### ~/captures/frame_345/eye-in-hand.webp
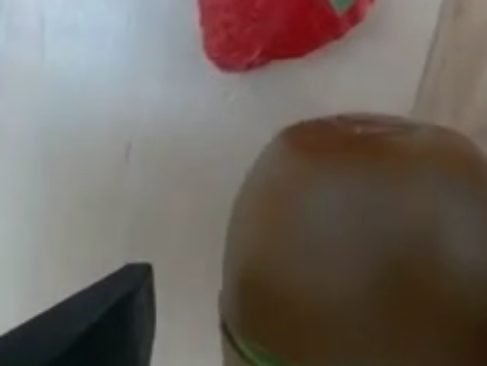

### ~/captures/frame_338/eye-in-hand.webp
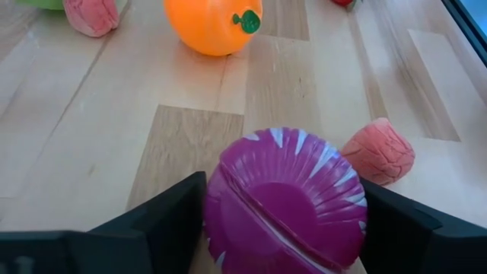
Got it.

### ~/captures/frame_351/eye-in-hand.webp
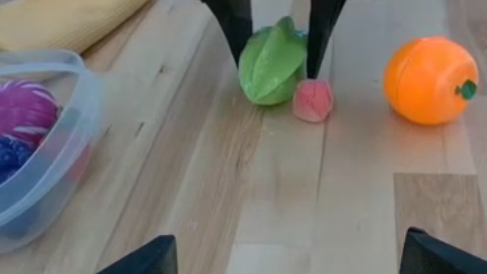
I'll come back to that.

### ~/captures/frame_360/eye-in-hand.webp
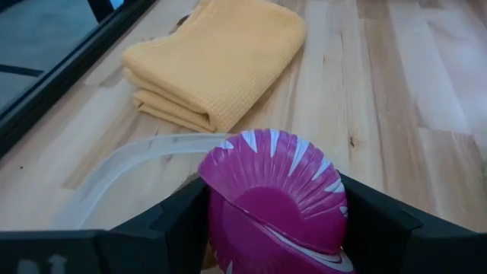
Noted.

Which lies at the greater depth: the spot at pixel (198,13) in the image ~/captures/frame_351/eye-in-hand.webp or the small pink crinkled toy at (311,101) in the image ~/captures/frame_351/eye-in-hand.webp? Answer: The spot at pixel (198,13) in the image ~/captures/frame_351/eye-in-hand.webp is the farther one.
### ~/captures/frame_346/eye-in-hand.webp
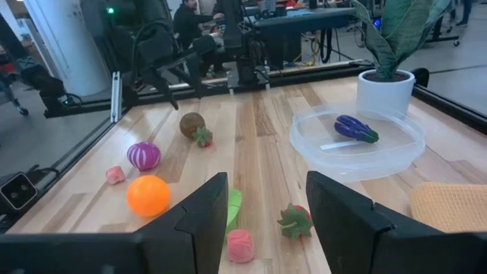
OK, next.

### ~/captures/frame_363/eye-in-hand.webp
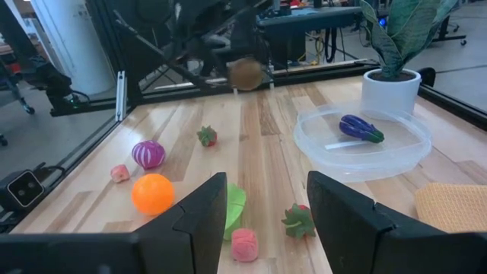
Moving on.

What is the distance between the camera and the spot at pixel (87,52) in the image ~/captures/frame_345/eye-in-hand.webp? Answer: 5.2 inches.
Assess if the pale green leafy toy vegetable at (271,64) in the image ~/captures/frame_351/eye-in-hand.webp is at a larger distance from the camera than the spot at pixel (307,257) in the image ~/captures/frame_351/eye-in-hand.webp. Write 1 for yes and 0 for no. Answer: 1
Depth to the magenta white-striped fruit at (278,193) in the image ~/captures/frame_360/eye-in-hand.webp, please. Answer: 2.7 inches, roughly.
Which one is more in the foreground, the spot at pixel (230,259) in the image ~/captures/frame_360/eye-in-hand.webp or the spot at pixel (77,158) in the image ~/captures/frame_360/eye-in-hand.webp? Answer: Pretty sure it's the spot at pixel (230,259) in the image ~/captures/frame_360/eye-in-hand.webp.
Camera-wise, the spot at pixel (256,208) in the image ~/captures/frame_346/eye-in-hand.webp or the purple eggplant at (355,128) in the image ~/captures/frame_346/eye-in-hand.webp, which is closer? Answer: The spot at pixel (256,208) in the image ~/captures/frame_346/eye-in-hand.webp.
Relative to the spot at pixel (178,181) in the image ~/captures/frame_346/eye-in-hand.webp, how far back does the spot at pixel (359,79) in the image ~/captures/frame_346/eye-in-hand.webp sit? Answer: 3.7 inches farther.
